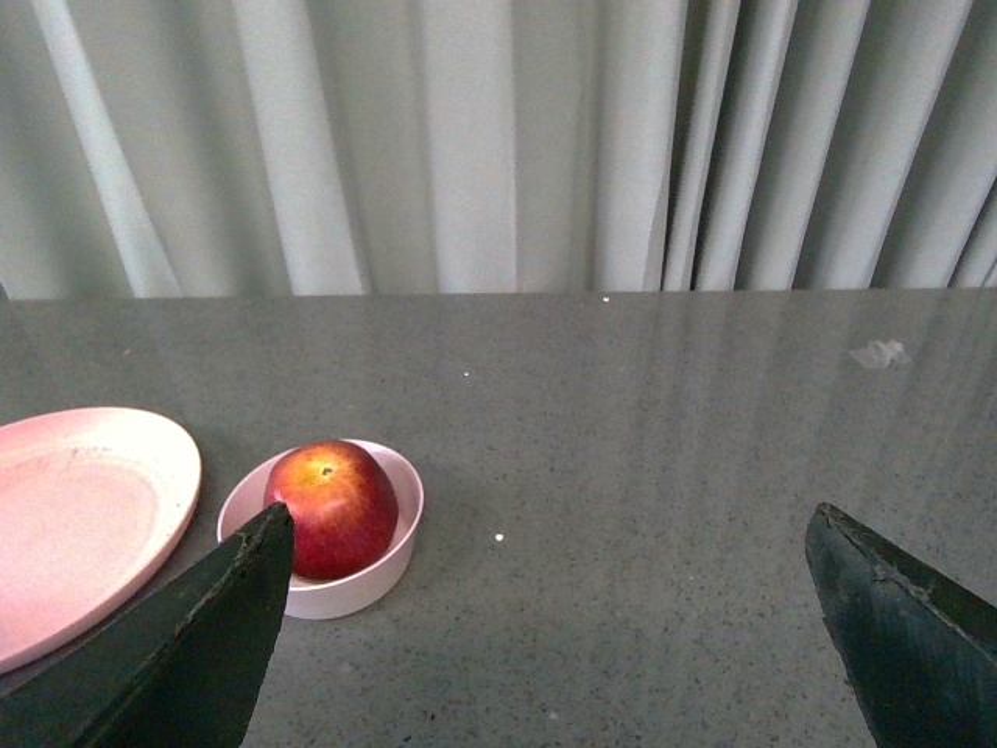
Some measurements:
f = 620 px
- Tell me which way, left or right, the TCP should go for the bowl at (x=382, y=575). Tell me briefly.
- Hmm, left.
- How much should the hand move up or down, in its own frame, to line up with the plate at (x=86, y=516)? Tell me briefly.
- The gripper should go 22.2 centimeters down.
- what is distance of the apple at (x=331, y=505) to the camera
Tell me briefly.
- Somewhere near 34.2 centimeters.
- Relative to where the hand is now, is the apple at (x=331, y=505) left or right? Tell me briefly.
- The apple at (x=331, y=505)? left.
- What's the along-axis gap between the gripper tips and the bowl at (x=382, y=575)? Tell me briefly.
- 17.6 centimeters.
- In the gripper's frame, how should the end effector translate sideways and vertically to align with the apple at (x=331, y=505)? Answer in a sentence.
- It's 10.1 centimeters left and 16.1 centimeters down in the gripper's frame.
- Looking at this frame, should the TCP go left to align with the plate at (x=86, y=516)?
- yes
